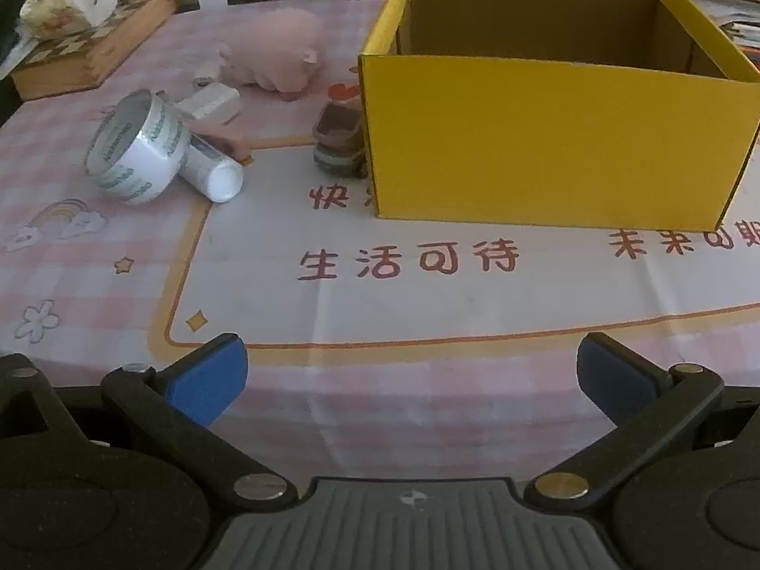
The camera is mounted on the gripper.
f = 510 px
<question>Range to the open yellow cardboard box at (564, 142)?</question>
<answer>28 centimetres.</answer>
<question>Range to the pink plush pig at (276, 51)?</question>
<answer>43 centimetres.</answer>
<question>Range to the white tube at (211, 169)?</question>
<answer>34 centimetres.</answer>
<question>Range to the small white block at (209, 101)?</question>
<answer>42 centimetres.</answer>
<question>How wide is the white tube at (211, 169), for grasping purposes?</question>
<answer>3 centimetres.</answer>
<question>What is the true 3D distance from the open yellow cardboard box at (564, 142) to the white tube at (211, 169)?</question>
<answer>23 centimetres.</answer>
